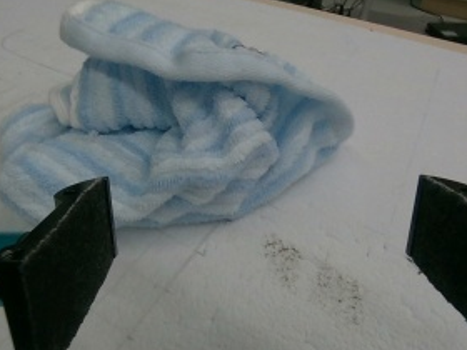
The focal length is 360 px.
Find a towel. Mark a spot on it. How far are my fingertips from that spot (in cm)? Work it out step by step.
Where the fingertips would meet: at (251, 202), depth ≈ 11.2 cm
Towel: at (187, 117), depth ≈ 16.5 cm
Forward = object depth - fingertip depth = 16.5 - 11.2 = 5.3 cm
Right of the fingertips ≈ -2.5 cm
Down from the fingertips ≈ -3.5 cm
Total distance = sqrt(forward^2 + right^2 + down^2) = sqrt(5.3^2 + (-2.5)^2 + (-3.5)^2) = 6.8 cm
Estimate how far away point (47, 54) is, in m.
0.30
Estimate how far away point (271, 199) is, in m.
0.19
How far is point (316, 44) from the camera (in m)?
0.33
